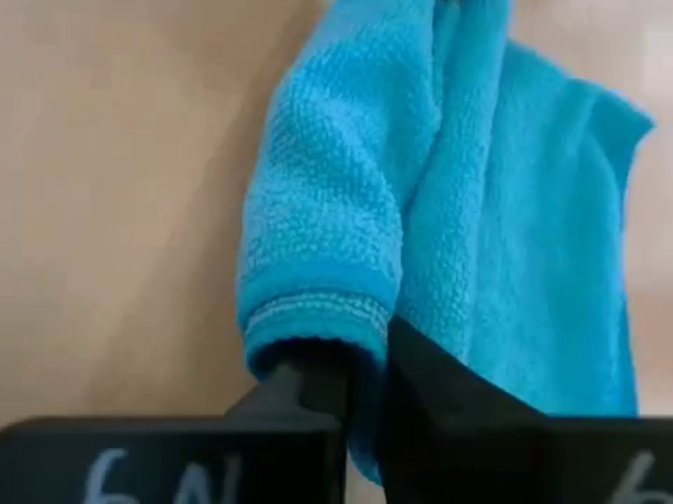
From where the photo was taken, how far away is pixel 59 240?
0.284ft

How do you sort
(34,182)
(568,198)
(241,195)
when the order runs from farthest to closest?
(568,198) > (241,195) > (34,182)

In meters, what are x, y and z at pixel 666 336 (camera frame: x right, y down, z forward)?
(0.130, 0.034, 0.185)

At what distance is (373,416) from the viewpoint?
8.6 centimetres

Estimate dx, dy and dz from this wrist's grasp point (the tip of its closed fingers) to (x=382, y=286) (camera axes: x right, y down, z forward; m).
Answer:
(0.004, -0.012, -0.020)

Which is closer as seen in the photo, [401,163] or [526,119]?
[401,163]

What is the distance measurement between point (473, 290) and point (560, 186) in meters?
0.066

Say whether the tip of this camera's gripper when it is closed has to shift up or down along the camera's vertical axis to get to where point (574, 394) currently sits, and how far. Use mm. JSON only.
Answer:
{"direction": "down", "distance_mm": 26}

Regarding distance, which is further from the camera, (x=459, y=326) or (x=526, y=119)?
(x=526, y=119)

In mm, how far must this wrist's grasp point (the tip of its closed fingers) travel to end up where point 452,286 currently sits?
30

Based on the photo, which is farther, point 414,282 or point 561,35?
point 561,35

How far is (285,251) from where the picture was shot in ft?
0.289

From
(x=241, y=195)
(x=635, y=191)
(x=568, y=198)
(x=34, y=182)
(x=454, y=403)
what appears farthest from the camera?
(x=635, y=191)

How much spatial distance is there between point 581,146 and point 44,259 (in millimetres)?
176

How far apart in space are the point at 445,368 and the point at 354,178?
0.047 m

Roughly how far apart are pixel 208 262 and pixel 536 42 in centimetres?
17.7

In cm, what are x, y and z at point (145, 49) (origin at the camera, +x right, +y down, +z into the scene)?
(-4.6, -4.9, 10.7)

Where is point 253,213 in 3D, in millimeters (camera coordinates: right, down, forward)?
(-18, -8, 97)

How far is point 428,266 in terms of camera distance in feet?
0.405

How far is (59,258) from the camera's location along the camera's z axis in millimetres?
86

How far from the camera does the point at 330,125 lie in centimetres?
10.6

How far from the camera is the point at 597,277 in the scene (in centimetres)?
16.0

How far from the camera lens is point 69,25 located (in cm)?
9.9

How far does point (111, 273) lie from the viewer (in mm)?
89

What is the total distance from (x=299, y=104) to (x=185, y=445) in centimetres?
8.8

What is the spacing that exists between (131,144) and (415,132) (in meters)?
0.076

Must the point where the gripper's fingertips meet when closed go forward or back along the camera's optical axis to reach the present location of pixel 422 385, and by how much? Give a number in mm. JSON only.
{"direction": "back", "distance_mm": 43}
